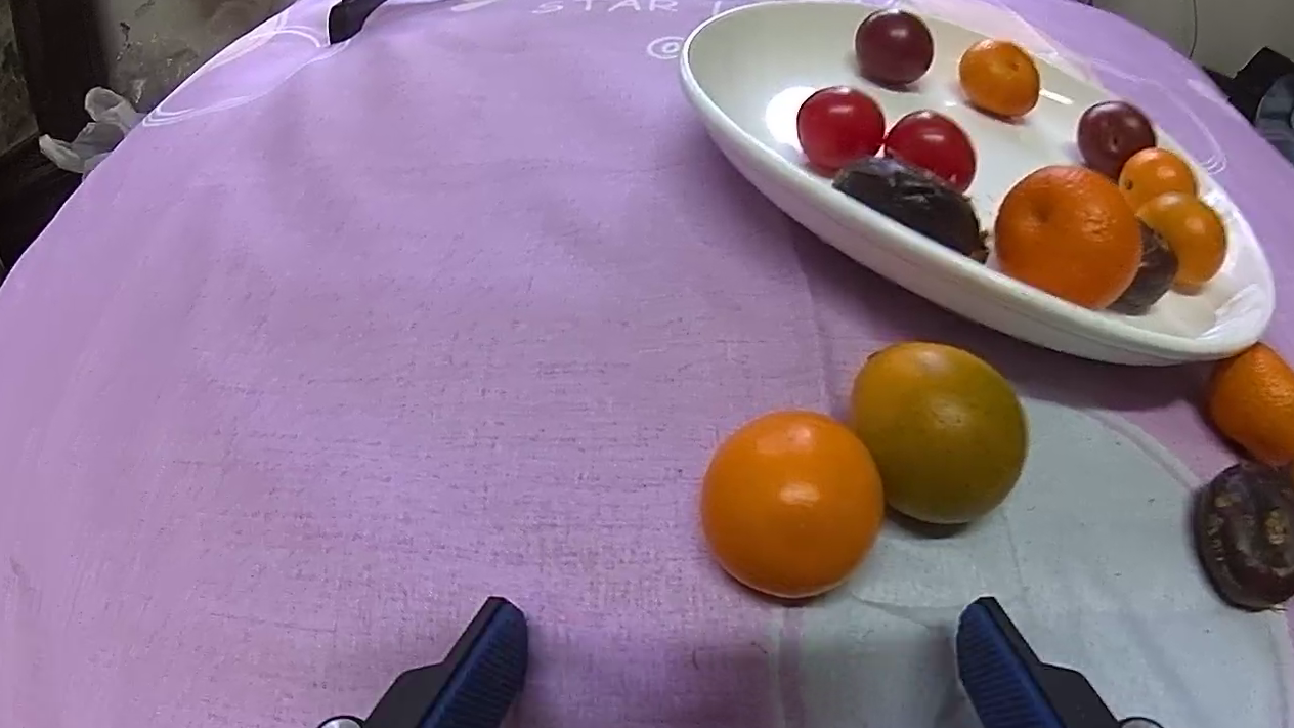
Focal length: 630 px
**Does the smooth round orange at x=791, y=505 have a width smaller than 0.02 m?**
No

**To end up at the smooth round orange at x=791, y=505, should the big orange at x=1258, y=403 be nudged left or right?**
Left

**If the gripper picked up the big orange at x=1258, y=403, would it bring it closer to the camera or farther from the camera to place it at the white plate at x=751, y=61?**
Farther

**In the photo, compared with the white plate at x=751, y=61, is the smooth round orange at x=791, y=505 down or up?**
Down

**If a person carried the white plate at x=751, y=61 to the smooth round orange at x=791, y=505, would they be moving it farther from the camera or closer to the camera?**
Closer

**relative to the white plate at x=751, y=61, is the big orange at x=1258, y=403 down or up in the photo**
Down

